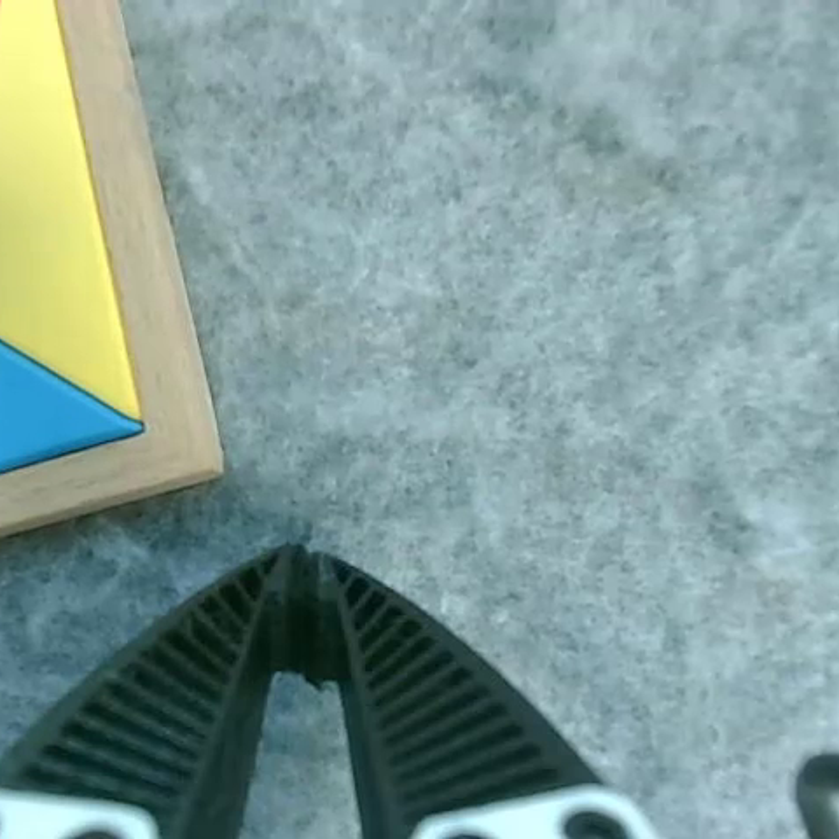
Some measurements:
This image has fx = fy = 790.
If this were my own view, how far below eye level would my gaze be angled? 81°
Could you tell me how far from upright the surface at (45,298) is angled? 88°
